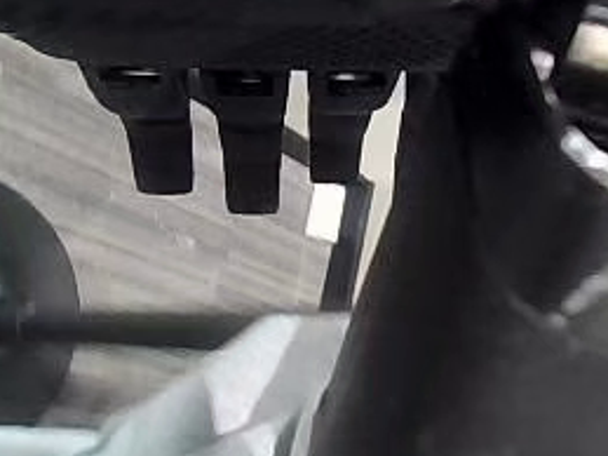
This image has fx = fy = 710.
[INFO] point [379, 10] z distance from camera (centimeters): 6.8
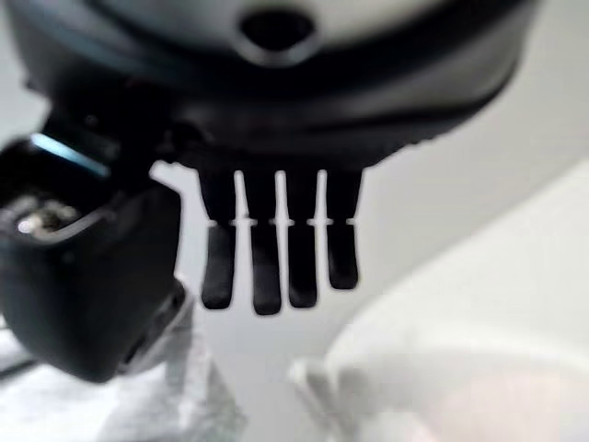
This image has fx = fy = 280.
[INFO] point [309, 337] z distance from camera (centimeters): 51.6
